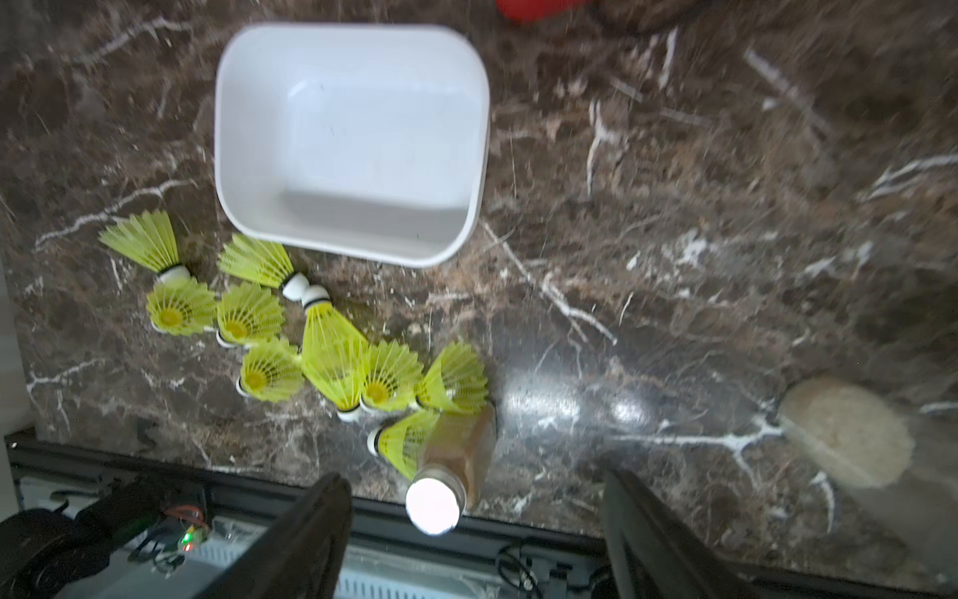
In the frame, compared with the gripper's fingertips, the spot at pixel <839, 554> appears lower.
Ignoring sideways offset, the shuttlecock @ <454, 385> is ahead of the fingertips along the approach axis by 18 cm.
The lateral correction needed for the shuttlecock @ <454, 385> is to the left.
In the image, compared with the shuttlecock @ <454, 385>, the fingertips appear lower.
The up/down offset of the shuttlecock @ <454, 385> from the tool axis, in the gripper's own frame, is 12 cm down.
